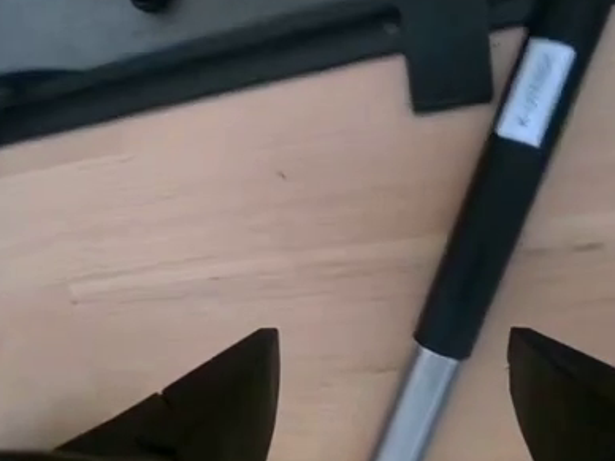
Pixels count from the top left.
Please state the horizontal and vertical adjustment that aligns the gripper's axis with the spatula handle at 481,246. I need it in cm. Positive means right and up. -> [+2.9, +0.8]
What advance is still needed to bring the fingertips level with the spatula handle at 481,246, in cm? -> 5.2
